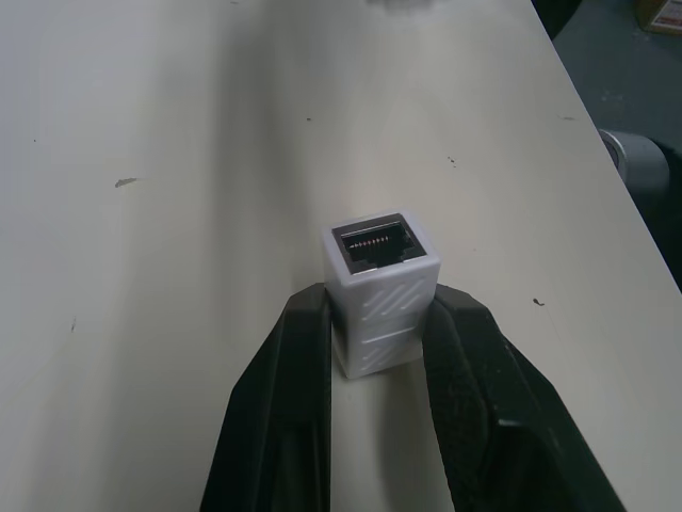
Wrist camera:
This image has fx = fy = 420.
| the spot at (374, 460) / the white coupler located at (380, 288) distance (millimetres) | 38 |
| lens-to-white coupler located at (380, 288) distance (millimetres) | 80 |
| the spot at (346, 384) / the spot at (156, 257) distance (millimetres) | 61 |
